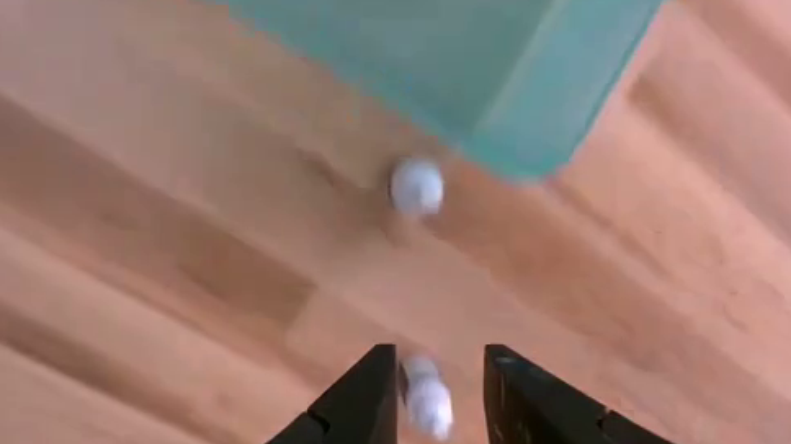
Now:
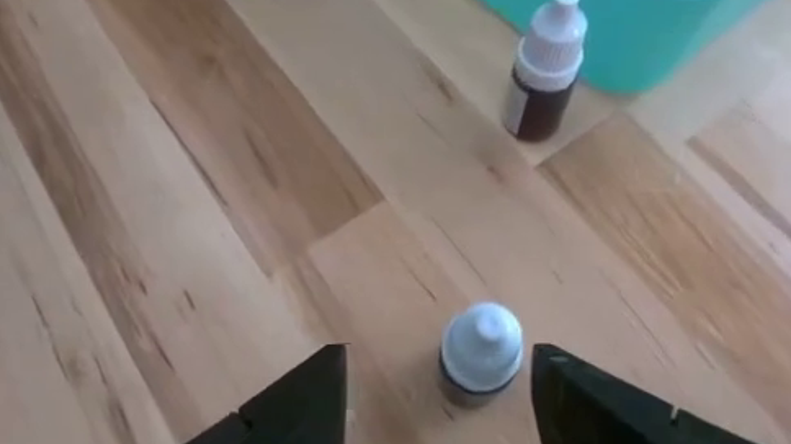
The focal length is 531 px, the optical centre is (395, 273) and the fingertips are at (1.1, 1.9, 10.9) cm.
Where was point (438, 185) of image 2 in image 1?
[354, 262]
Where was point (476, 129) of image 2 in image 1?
[368, 207]
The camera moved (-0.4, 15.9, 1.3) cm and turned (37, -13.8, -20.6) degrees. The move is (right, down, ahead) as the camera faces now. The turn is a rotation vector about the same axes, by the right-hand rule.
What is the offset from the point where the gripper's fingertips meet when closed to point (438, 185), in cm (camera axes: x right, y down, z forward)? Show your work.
Match in image 1: (354, 262)
Lens distortion: small
Corrected for the turn = (354, 262) rotated by (-37, 13.8, 20.6) degrees = (424, 659)
Disparity in y = 659 - 185 = 474 px
Pixels from centre = 659 - 273 = 386 px
Depth = (focal length * move down - pixels from centre * move ahead) / disparity = (531 * 15.9 - 386 * 1.3) / 474 = (8442.9 - 501.8) / 474 = 7941.1 / 474 = 16.8 cm
Right of the camera = (x - centre x) * depth / focal length = (438 - 395) * 16.8 / 531 = 1.4 cm
Down from the camera = (y - centre y) * depth / focal length = (185 - 273) * 16.8 / 531 = -2.8 cm
From the fingertips = (right, down, depth) - fingertips = (1.4, -2.8, 16.8) - (1.1, 1.9, 10.9) = (0.3, -4.7, 5.9) cm
Would closing now pinch that exact spot? no
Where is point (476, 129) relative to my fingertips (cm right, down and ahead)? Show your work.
Match in image 1: (368, 207)
Lens distortion: small
Corrected for the turn = (368, 207) rotated by (-37, 13.8, 20.6) degrees = (463, 594)
Disparity in y = 594 - 129 = 465 px
Pixels from centre = 594 - 273 = 321 px
Depth = (focal length * move down - pixels from centre * move ahead) / disparity = (531 * 15.9 - 321 * 1.3) / 465 = (8442.9 - 417.3) / 465 = 8025.6 / 465 = 17.3 cm
Right of the camera = (x - centre x) * depth / focal length = (476 - 395) * 17.3 / 531 = 2.6 cm
Down from the camera = (y - centre y) * depth / focal length = (129 - 273) * 17.3 / 531 = -4.7 cm
From the fingertips = (right, down, depth) - fingertips = (2.6, -4.7, 17.3) - (1.1, 1.9, 10.9) = (1.5, -6.6, 6.4) cm
Would closing now pinch that exact spot? no
